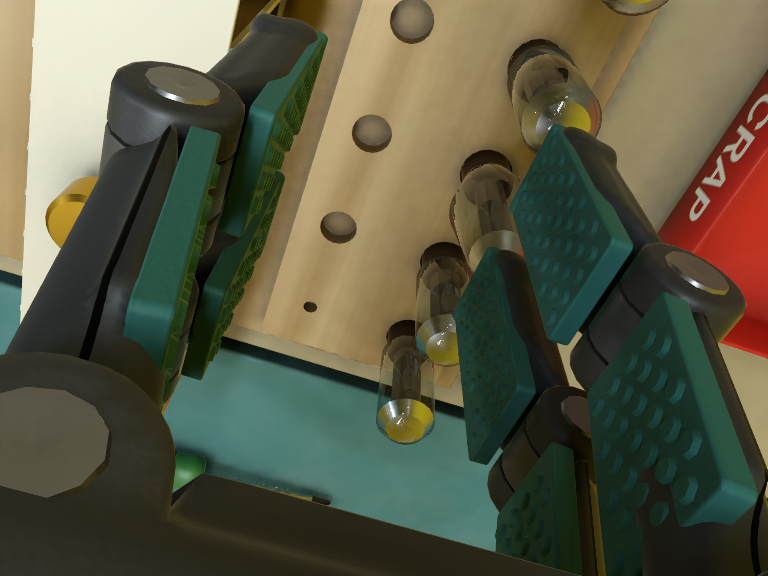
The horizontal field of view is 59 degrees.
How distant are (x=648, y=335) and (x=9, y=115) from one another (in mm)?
385

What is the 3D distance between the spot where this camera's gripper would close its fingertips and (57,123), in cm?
17.5

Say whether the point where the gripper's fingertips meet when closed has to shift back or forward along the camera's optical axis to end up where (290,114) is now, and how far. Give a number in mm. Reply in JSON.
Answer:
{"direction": "back", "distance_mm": 29}

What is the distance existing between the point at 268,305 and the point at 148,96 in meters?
0.35

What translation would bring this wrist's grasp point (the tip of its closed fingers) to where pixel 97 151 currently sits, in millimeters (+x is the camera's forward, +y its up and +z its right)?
(122, 40, -108)

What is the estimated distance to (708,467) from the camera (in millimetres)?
63

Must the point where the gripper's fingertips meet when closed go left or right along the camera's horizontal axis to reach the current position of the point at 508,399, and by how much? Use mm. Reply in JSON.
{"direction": "right", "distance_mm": 19}

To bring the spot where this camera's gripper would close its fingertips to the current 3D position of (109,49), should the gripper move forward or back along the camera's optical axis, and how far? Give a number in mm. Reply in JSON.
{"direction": "forward", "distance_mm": 101}

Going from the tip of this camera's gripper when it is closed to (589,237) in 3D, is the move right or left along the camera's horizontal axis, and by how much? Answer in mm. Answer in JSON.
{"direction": "right", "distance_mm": 29}

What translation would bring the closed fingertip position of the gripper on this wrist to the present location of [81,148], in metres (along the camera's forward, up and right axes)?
(0.122, 0.041, -0.114)

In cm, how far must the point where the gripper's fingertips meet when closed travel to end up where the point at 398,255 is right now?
26.7

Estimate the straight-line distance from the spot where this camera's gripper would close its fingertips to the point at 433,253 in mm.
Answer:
257

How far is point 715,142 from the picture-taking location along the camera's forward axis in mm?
366

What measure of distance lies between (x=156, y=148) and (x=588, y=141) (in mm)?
83

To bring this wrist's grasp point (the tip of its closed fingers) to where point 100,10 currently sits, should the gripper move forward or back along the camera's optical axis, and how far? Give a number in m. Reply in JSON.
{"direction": "forward", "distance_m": 0.094}

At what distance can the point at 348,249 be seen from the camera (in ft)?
1.30

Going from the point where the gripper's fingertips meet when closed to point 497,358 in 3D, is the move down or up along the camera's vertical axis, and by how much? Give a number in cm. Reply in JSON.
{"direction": "down", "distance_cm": 2.4}

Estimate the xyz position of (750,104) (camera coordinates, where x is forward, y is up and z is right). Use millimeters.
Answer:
(344, 93, 186)

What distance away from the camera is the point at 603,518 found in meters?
0.08

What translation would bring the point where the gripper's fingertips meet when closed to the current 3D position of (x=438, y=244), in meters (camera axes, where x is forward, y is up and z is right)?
(0.261, 0.014, 0.029)
